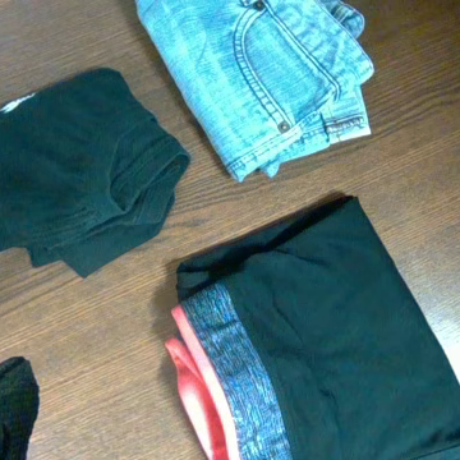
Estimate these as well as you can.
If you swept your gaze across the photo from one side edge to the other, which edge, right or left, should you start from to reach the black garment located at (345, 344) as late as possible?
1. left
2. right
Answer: 1
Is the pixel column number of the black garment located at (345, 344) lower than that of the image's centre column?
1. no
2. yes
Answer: 1
